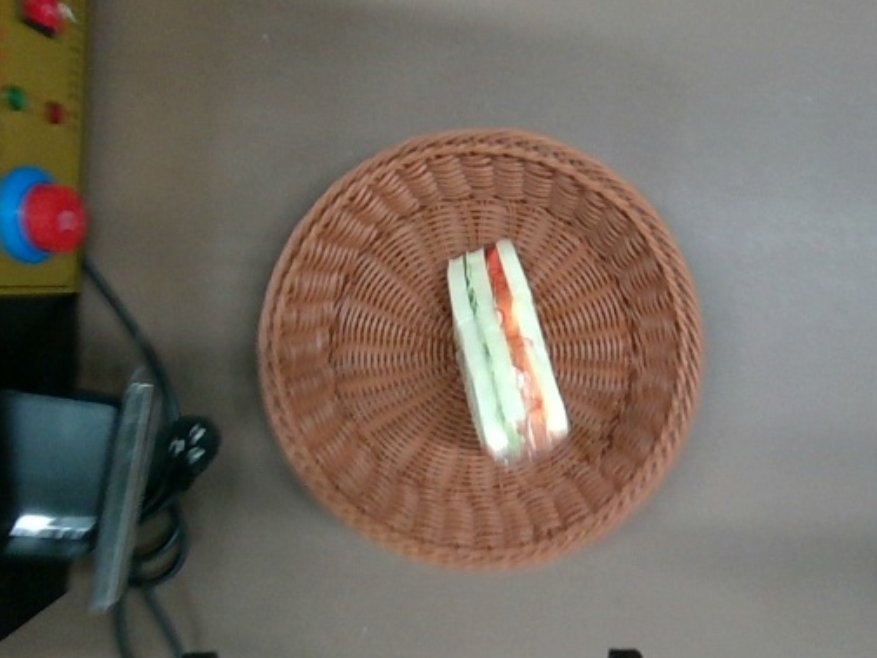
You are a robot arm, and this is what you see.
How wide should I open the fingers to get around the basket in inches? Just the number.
11.6
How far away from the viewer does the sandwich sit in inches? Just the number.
15.9
